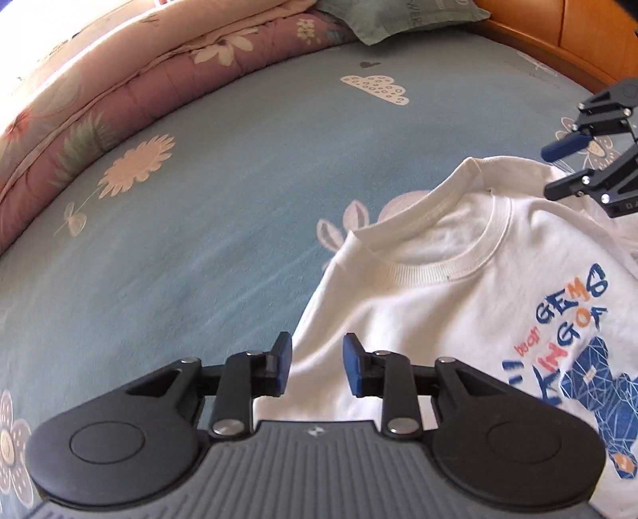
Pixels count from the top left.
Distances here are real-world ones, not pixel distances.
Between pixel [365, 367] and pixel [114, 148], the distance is 61 centimetres.
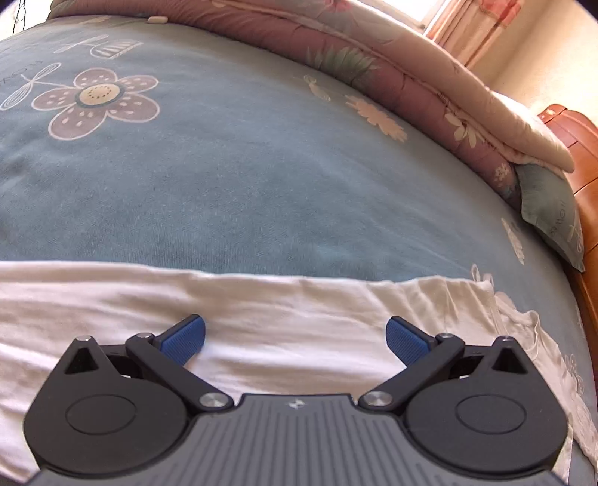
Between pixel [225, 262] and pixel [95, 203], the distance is 10 centimetres.
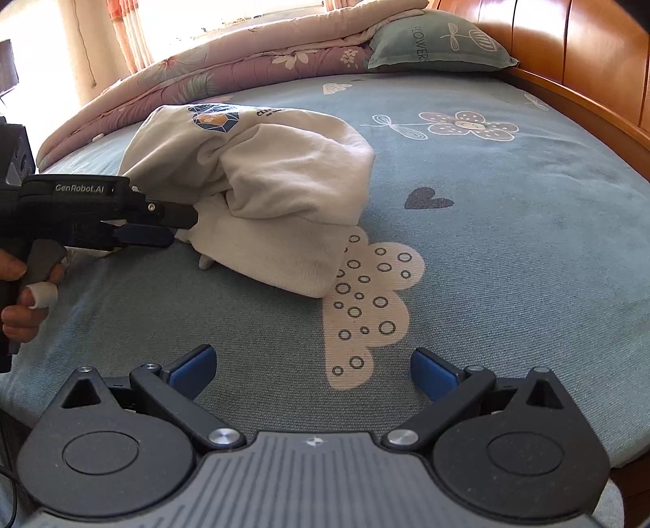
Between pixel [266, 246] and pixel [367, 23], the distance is 95 centimetres.
